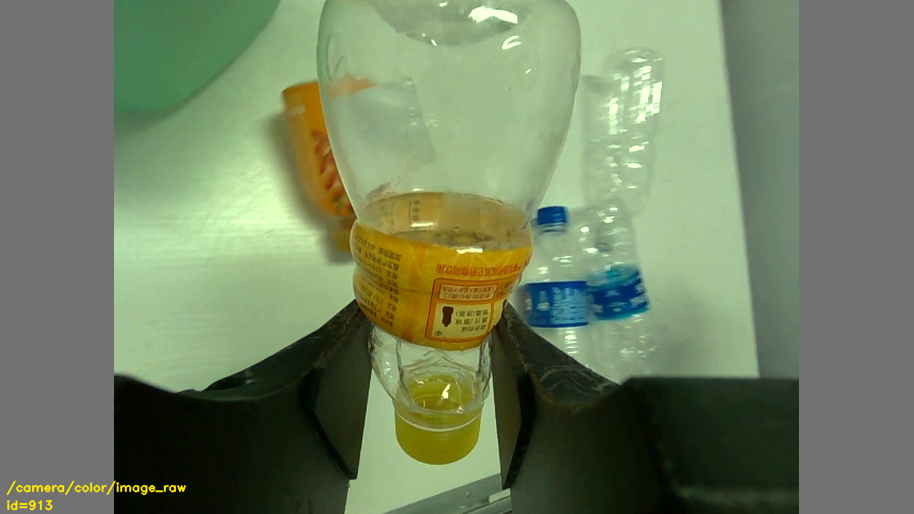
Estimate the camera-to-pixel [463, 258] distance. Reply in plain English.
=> The estimated depth of pixel [463, 258] from the camera is 108 mm.
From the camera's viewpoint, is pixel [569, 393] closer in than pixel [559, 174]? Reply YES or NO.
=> YES
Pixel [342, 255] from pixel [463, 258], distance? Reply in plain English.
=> Pixel [342, 255] and pixel [463, 258] sit about 242 mm from each other.
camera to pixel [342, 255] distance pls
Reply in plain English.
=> Pixel [342, 255] sits 333 mm from the camera.
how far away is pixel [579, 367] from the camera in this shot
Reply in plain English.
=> The distance between the lens and pixel [579, 367] is 85 mm.
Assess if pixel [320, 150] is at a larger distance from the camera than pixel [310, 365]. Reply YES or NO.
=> YES
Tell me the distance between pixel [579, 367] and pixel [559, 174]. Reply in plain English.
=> Pixel [579, 367] and pixel [559, 174] are 404 mm apart.
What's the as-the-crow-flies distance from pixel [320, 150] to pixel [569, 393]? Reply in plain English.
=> The estimated distance from pixel [569, 393] to pixel [320, 150] is 248 mm.
